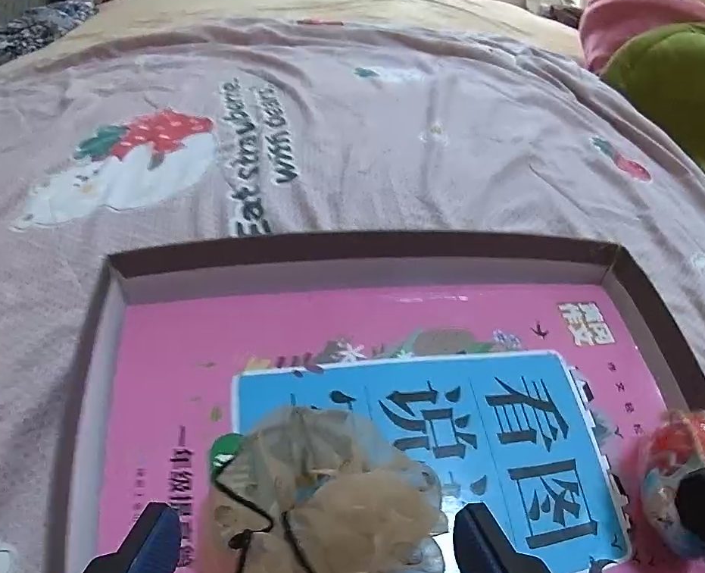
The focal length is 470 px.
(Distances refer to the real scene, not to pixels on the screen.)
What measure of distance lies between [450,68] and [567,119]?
152 millimetres

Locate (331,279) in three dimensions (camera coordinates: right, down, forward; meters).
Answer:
(-0.011, -0.004, 0.244)

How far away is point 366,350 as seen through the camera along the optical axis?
0.22 metres

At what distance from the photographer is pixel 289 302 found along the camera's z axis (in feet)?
0.78

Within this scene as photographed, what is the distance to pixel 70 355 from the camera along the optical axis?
200 millimetres

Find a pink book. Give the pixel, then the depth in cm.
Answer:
(329, 337), 22.4 cm

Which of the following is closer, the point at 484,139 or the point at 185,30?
the point at 484,139

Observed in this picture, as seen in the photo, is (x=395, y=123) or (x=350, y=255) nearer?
(x=350, y=255)

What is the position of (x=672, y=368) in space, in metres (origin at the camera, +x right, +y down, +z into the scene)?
(0.182, 0.036, 0.218)

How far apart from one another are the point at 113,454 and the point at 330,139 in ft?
0.93

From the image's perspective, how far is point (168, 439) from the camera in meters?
0.18

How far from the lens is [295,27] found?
597 mm

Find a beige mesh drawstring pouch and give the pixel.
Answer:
(321, 550)

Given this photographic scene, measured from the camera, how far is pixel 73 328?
0.698 ft

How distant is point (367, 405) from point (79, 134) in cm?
35.9

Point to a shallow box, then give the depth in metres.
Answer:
[366,246], 0.243 metres

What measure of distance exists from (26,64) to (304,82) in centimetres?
52.7

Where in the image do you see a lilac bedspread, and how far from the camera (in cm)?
[329,134], 37.1 cm

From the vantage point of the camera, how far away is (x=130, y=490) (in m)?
0.16

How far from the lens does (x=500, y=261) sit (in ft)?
0.85

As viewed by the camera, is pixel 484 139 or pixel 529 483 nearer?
pixel 529 483
